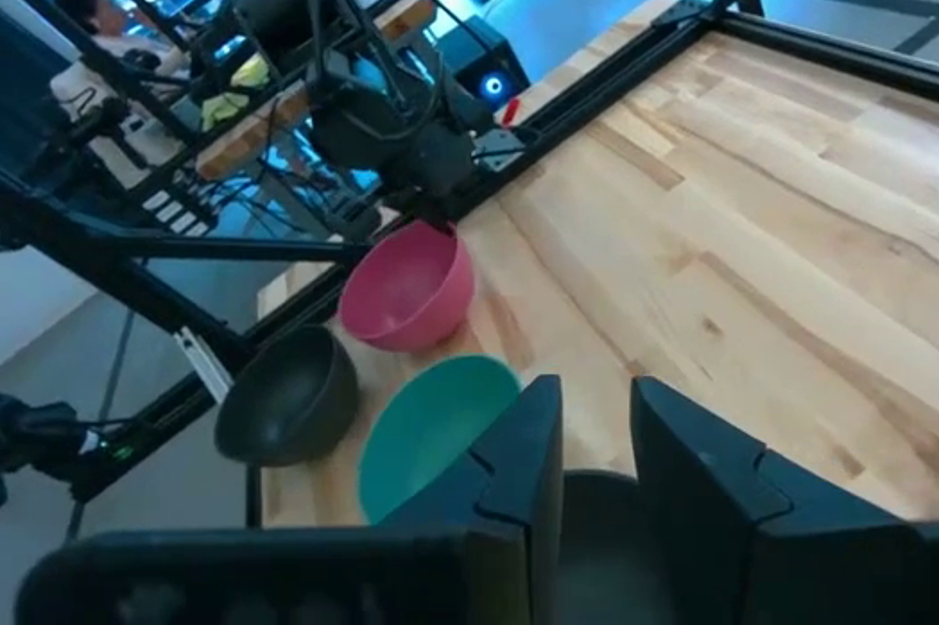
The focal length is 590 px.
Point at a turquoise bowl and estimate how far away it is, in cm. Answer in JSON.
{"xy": [447, 403], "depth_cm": 48.7}
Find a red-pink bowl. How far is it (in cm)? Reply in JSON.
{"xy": [407, 294], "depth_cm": 63.9}
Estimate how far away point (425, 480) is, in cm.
47.4
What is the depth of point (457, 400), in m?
0.49
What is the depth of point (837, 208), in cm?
47.6
